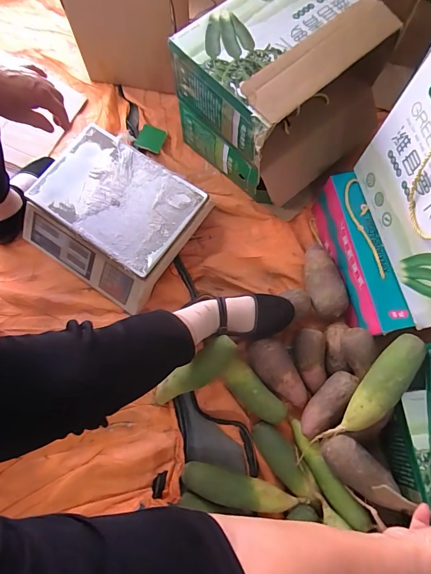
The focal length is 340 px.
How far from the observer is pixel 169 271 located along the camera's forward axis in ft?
2.596

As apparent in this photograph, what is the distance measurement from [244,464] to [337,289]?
0.404 metres

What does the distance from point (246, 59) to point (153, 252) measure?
39.8 centimetres

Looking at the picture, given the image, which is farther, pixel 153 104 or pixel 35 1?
pixel 35 1

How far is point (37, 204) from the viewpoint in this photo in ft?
2.416

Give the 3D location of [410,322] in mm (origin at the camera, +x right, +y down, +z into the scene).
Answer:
(356, 65, 614)

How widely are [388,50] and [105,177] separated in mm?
655

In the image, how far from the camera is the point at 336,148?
31.82 inches

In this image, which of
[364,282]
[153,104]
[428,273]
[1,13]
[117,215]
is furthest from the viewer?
[1,13]

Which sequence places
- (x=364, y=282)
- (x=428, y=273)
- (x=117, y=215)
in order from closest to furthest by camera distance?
1. (x=428, y=273)
2. (x=364, y=282)
3. (x=117, y=215)

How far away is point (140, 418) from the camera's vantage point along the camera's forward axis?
0.704 metres

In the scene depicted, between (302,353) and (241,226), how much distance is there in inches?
13.41

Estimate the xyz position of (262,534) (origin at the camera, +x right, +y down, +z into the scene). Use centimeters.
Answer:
(4.1, 21.4, 29.2)

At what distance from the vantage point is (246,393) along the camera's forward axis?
0.667 meters

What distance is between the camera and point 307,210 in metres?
0.833

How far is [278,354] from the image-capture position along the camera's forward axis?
673 millimetres

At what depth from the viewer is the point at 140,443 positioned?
0.694 m

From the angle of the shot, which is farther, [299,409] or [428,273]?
[299,409]

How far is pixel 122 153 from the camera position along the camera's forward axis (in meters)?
0.763

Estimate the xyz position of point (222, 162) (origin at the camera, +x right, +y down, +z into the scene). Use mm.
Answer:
(18, -305, 822)

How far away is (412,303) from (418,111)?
0.317 m

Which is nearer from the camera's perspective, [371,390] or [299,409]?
[371,390]

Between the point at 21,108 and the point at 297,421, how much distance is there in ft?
2.324
